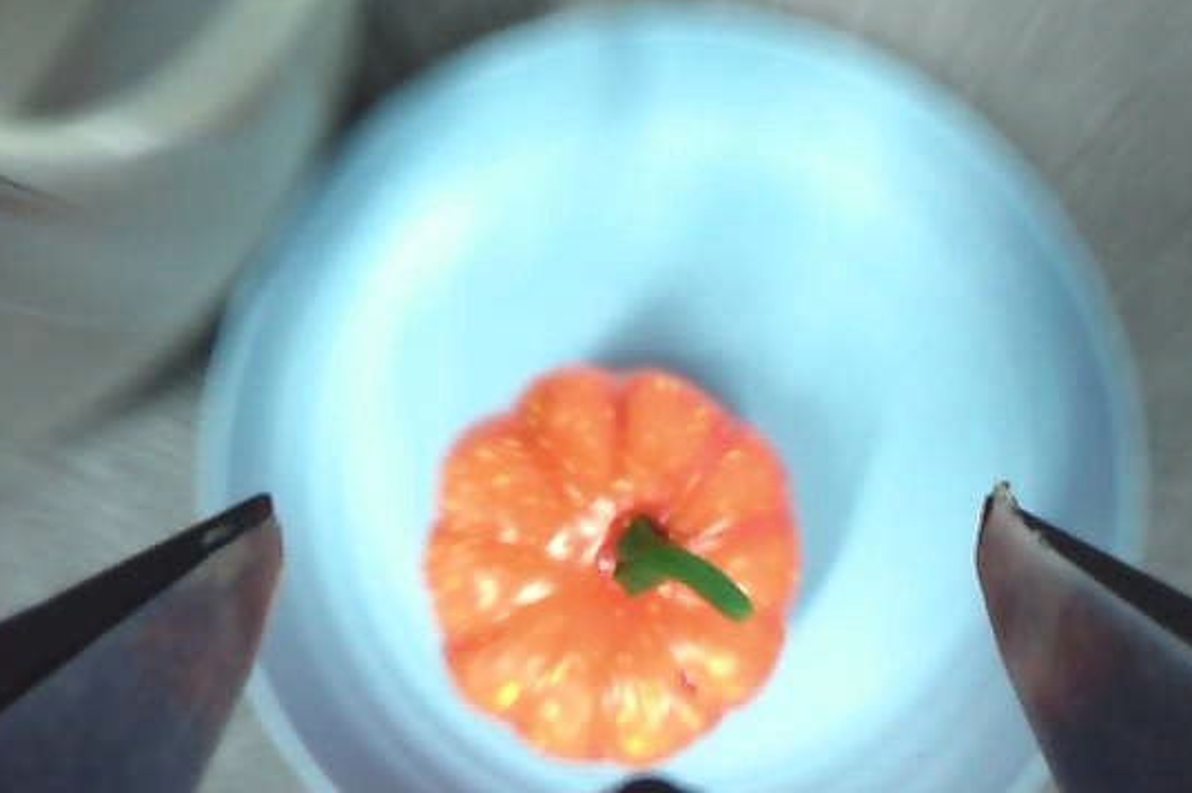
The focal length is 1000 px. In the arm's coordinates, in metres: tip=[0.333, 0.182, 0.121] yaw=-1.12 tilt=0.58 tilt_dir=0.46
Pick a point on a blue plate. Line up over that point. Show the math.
Blue plate: at (727, 198)
Going straight down, the gripper lands at: (631, 527)
Offset right in the picture ≈ 0.024 m
Offset up in the picture ≈ 0.082 m
Picture right, in the arm's axes = (cos(yaw), sin(yaw)) = (cos(-1.12), sin(-1.12)) = (0.436, -0.900)
Picture up, in the arm's axes = (-sin(yaw), cos(yaw)) = (0.900, 0.436)
Move = offset right × picture right + offset up × picture up = 0.024 × (0.436, -0.900) + 0.082 × (0.900, 0.436) = (0.084, 0.014) m
New position = tip + move = (0.333, 0.182) + (0.084, 0.014) = (0.417, 0.196) m
Length of the move = √(0.084² + 0.014²) = 0.085 m
Already lined up (within 0.02 m)? 0.085 ≥ 0.02, so no
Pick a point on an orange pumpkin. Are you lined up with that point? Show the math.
Orange pumpkin: at (612, 565)
Going straight down, the gripper lands at: (631, 527)
Offset right in the picture ≈ -0.003 m
Offset up in the picture ≈ -0.007 m
Picture right, in the arm's axes = (cos(yaw), sin(yaw)) = (cos(-1.12), sin(-1.12)) = (0.436, -0.900)
Picture up, in the arm's axes = (-sin(yaw), cos(yaw)) = (0.900, 0.436)
Move = offset right × picture right + offset up × picture up = -0.003 × (0.436, -0.900) + (-0.007) × (0.900, 0.436) = (-0.008, 0.000) m
New position = tip + move = (0.333, 0.182) + (-0.008, 0.000) = (0.325, 0.182) m
Length of the move = √((-0.008)² + 0.000²) = 0.008 m
Lined up (within 0.02 m)? 0.008 < 0.02, so yes
